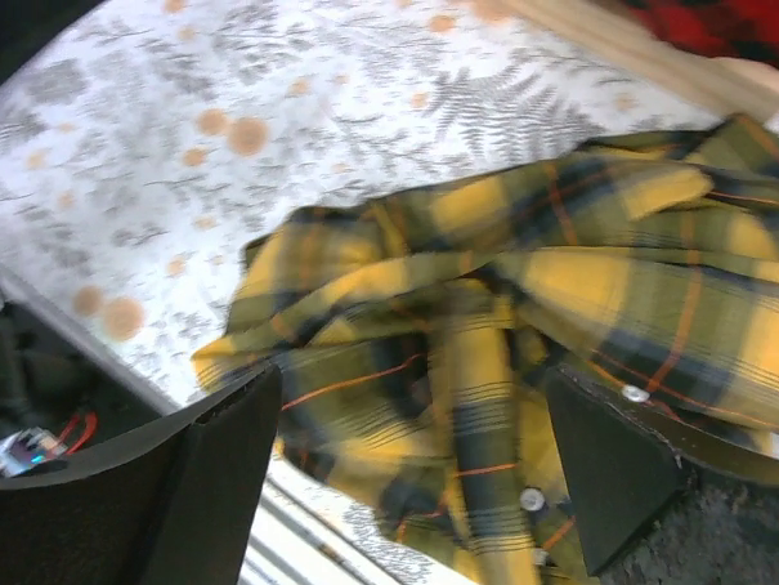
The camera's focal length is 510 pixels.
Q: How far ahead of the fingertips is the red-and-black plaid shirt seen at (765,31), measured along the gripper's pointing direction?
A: 204 millimeters.
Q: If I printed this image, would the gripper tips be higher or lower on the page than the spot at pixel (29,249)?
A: Lower.
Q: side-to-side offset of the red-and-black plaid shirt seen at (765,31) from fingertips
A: 185 millimeters right.
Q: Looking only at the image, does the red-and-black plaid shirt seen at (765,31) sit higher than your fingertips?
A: Yes.
